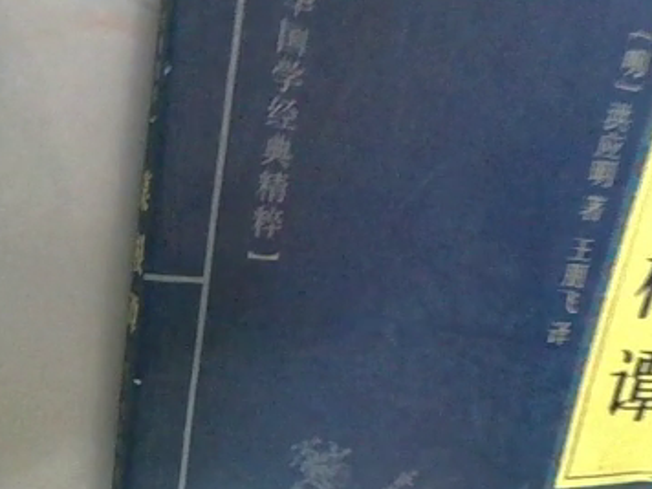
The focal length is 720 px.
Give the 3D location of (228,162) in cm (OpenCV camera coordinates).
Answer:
(-1.4, -1.1, 10.1)

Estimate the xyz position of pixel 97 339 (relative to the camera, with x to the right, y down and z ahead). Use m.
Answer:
(-0.034, 0.014, 0.105)

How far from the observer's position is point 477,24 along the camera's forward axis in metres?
0.11

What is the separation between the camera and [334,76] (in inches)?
4.11

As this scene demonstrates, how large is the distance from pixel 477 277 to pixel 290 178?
1.49 inches

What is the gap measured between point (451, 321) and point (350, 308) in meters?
0.02

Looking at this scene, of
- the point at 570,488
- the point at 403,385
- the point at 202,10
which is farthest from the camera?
the point at 570,488

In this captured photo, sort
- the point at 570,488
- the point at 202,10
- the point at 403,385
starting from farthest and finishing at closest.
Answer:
1. the point at 570,488
2. the point at 403,385
3. the point at 202,10

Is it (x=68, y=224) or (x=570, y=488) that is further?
(x=570, y=488)

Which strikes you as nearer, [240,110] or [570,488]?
[240,110]

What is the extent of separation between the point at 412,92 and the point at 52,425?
7.3 centimetres

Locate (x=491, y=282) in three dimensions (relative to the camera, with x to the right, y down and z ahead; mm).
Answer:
(28, 7, 123)

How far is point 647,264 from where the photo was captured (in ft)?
0.44

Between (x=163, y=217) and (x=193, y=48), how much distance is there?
23 mm

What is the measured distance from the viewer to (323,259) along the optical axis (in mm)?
110

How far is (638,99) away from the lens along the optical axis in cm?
12.3

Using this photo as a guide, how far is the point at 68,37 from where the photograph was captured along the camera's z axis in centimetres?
9.6

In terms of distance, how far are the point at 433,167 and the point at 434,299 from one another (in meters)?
0.02

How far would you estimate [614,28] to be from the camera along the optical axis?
0.12 m

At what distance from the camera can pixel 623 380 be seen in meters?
0.14

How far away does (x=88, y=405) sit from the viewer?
107 mm

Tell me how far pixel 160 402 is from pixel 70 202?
3.1 cm

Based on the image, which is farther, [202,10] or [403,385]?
[403,385]
